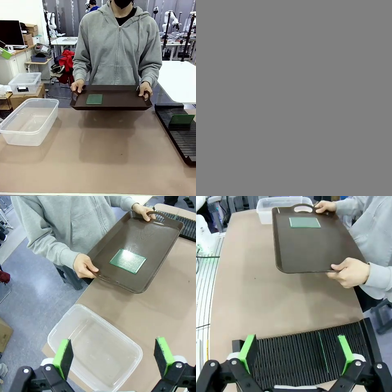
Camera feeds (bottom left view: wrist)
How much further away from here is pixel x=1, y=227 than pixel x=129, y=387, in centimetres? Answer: 284.7
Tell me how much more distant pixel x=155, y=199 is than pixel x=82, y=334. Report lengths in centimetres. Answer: 173.9
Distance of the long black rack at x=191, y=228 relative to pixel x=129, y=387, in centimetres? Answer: 86.4
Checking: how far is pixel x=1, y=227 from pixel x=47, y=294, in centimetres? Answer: 294.1
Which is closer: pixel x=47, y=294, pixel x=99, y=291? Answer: pixel x=99, y=291
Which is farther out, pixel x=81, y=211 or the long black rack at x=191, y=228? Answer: long black rack at x=191, y=228
